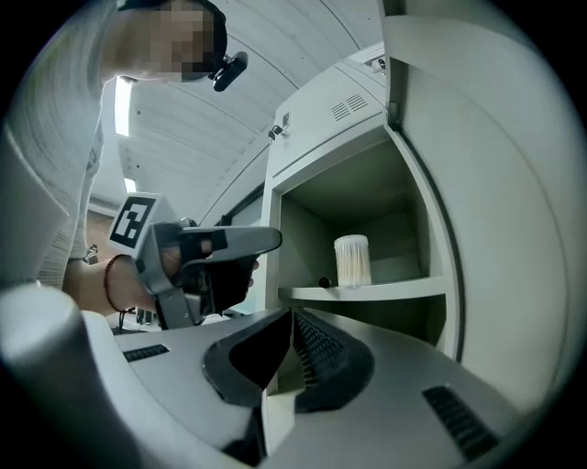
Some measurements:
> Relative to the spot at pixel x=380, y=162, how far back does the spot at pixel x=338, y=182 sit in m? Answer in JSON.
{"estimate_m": 0.063}
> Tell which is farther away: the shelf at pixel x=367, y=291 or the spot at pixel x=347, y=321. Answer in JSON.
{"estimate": "shelf at pixel x=367, y=291"}
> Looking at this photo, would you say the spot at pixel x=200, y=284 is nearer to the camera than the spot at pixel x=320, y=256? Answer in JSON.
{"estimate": true}
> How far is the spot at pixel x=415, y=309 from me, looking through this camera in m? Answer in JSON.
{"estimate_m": 0.337}
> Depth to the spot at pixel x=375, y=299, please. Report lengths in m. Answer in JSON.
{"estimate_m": 0.162}
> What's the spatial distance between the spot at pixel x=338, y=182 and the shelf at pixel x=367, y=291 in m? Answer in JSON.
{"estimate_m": 0.241}
